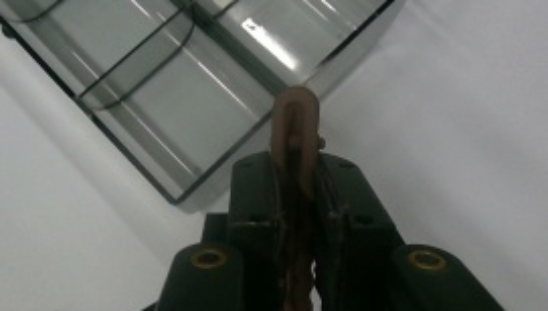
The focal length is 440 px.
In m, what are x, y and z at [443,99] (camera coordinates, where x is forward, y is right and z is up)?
(0.202, 0.076, 0.025)

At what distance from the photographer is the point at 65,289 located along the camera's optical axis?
0.173 m

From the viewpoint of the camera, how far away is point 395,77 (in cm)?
20.4

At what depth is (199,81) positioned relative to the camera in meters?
0.196

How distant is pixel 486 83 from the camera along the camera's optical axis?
205 mm

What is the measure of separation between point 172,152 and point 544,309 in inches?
6.53

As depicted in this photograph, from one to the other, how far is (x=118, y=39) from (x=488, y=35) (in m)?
0.171

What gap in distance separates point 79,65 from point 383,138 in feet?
0.459

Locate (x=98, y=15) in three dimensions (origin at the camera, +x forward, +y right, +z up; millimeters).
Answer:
(202, -82, 65)

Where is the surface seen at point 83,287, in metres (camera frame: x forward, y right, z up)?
(0.173, -0.078, -0.054)

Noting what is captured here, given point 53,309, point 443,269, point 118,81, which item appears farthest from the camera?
point 118,81

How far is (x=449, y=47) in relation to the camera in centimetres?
20.9

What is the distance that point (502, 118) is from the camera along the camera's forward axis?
0.201 m

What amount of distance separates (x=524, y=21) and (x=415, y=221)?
0.111 metres

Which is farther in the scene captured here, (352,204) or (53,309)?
(53,309)

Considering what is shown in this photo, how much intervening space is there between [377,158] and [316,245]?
0.355 feet

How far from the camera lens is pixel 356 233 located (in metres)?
0.074

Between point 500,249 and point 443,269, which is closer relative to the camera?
point 443,269

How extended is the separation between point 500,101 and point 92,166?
18.3cm

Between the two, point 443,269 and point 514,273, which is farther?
point 514,273

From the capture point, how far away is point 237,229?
7.5 cm

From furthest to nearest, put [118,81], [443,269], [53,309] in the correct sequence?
[118,81]
[53,309]
[443,269]

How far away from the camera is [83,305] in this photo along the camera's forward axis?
17.2 centimetres
